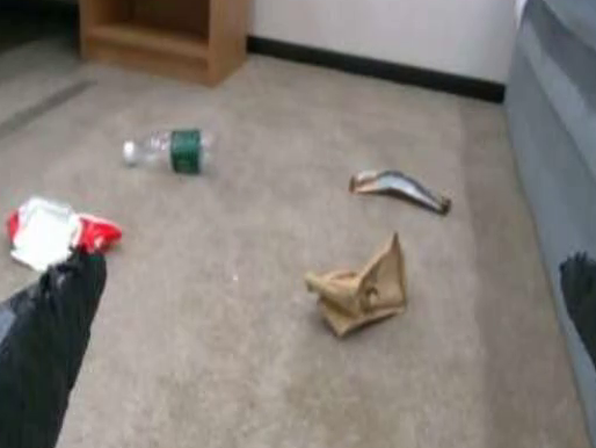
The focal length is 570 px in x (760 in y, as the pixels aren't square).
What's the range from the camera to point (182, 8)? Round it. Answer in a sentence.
I'd estimate 185 cm.

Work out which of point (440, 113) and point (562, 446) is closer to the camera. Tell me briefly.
point (562, 446)

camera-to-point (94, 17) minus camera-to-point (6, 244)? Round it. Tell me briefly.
By about 82 cm.

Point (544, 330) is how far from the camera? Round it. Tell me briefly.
Close to 83 cm.

